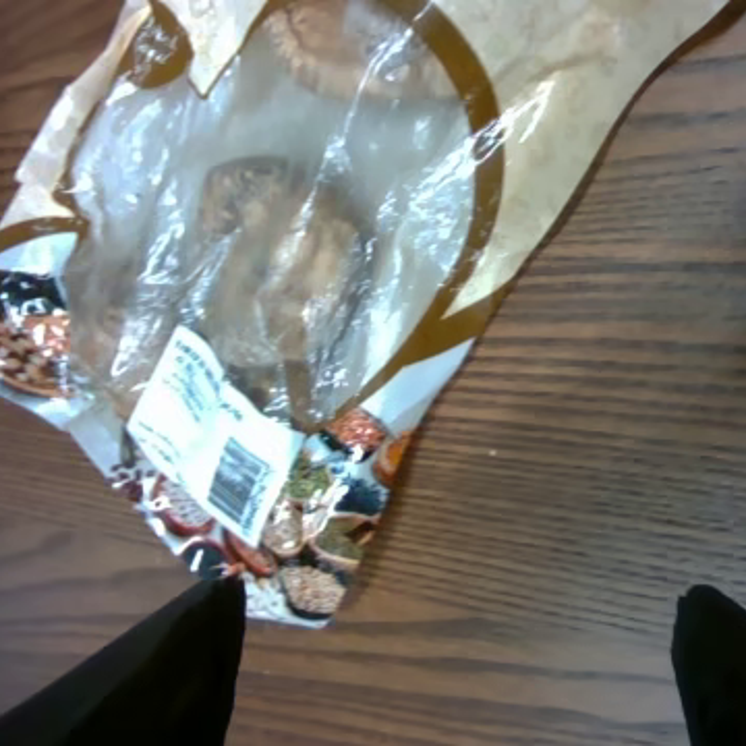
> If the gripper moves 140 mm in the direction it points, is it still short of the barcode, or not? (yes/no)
no
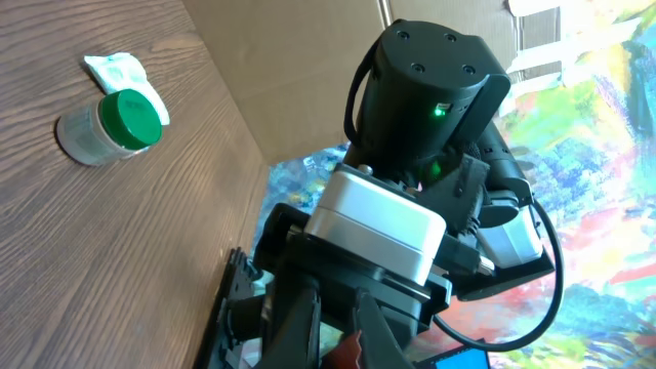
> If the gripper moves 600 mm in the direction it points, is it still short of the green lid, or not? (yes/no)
no
